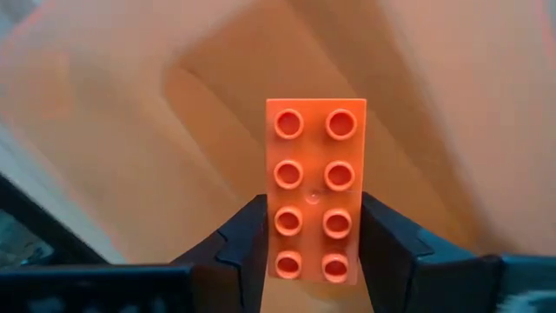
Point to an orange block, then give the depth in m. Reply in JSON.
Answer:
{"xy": [314, 189], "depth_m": 0.091}

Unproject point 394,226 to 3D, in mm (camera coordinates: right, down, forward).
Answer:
(31, 19, 77)

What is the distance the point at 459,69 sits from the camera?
0.125 meters

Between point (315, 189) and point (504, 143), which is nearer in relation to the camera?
point (315, 189)

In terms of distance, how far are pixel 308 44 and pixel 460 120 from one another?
0.080 metres

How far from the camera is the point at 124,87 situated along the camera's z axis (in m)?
0.141

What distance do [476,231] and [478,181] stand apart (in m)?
0.031

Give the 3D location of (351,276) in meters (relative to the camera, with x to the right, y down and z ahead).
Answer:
(0.023, 0.039, 0.092)

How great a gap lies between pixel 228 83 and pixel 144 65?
42 mm

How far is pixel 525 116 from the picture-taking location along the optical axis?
0.130 metres

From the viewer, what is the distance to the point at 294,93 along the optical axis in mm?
135

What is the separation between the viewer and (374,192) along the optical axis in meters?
0.149

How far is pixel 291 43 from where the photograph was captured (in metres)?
0.128

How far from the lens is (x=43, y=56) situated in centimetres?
13.8

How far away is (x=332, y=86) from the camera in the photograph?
0.434 feet

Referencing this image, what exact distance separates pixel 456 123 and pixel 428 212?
49mm

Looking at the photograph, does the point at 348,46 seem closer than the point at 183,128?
Yes

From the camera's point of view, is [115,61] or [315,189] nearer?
[315,189]
